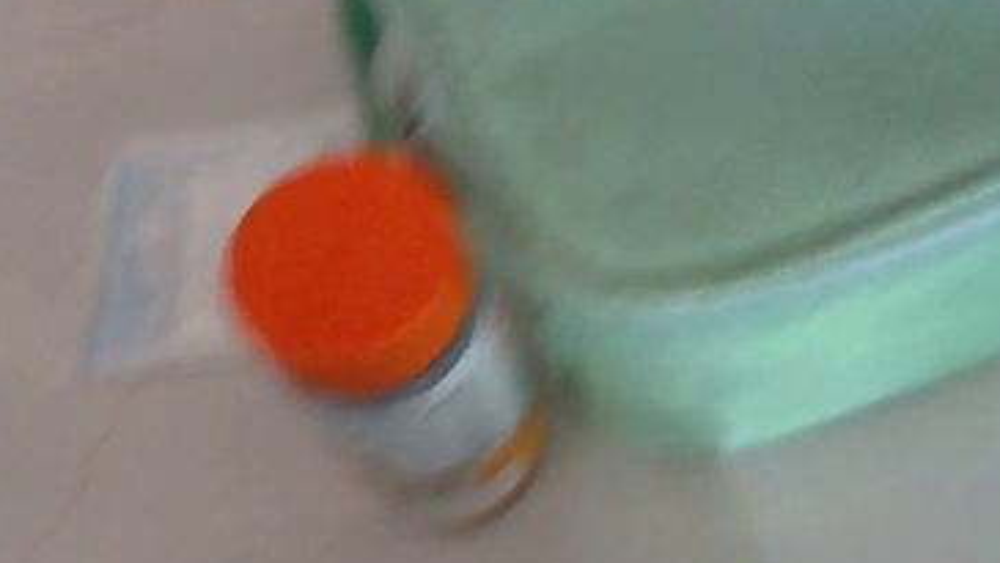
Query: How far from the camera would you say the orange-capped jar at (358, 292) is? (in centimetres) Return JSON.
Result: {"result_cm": 21.8}
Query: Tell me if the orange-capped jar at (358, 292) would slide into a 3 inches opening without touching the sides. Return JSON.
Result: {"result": true}
